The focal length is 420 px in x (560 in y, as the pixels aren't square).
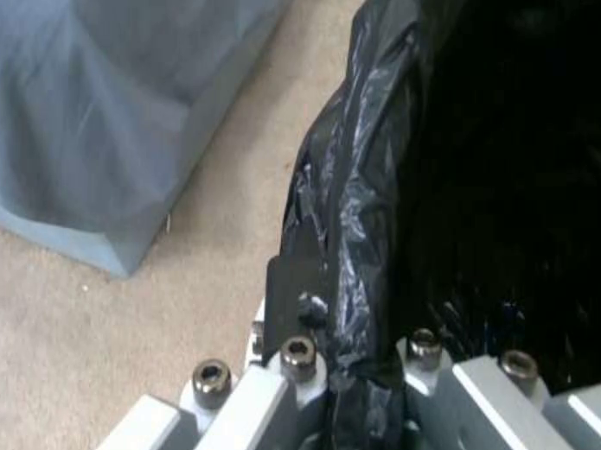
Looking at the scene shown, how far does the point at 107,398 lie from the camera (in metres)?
0.46

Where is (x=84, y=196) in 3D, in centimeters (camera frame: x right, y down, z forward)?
(-21.3, -2.1, 40.6)

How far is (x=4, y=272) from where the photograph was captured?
575 millimetres

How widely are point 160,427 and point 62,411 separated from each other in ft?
1.53

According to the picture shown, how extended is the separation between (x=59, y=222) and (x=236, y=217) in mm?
226

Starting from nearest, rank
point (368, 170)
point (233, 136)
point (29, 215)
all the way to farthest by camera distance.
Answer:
point (368, 170) < point (29, 215) < point (233, 136)

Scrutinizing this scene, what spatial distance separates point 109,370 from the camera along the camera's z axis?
47.6 centimetres

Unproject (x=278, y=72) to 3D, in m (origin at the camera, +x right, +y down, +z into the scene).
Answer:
(-0.039, -0.194, 0.728)

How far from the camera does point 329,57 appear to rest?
72.6 centimetres

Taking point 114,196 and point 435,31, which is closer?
point 435,31

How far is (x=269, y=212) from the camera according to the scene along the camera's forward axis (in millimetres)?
571

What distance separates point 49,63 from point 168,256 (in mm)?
254

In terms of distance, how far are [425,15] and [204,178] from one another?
1.756 feet

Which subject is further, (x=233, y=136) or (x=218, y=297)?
(x=233, y=136)

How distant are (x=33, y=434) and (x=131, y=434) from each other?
1.572 feet

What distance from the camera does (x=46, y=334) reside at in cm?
51.3

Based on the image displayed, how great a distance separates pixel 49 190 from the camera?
0.39 meters

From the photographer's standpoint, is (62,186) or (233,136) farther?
(233,136)

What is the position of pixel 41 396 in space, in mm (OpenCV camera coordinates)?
(-305, 152, 470)

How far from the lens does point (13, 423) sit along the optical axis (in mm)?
456

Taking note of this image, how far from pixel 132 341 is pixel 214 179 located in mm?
212

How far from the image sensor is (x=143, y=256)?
21.64 inches

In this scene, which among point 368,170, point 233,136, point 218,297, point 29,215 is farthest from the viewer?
point 233,136
